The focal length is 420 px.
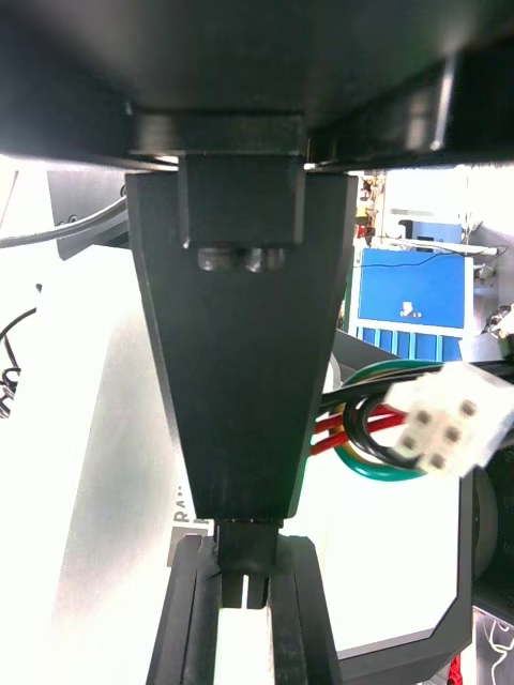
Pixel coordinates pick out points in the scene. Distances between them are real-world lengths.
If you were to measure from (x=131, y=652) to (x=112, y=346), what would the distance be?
0.419 feet

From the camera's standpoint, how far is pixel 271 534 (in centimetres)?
8.1

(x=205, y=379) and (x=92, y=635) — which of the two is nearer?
(x=205, y=379)

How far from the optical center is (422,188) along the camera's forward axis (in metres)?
2.92

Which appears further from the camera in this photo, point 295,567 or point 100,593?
point 100,593

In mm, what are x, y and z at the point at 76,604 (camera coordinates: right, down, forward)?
(-70, 105, 168)

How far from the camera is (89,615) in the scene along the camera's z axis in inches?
6.61

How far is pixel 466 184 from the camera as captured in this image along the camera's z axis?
2870 millimetres

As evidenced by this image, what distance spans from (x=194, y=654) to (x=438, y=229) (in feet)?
10.19

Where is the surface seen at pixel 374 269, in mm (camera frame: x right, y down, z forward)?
(760, -461, 2596)

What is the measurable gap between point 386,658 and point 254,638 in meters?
0.09

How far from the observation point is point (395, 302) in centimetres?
251.5

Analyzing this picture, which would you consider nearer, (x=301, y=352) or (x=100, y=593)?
(x=301, y=352)

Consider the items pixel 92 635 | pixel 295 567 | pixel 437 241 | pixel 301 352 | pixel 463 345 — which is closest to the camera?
pixel 301 352

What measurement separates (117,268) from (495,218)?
2.80m

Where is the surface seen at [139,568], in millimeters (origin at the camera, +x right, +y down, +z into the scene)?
(-47, 95, 177)

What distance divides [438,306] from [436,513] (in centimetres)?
246.6

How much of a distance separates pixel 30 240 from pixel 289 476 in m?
0.20

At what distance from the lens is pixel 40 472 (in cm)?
18.8

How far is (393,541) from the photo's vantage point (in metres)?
0.23

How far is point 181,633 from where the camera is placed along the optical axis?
0.08 m

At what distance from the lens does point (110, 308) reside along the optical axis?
0.654 feet

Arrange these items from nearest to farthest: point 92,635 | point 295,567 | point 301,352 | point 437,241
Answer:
point 301,352 → point 295,567 → point 92,635 → point 437,241
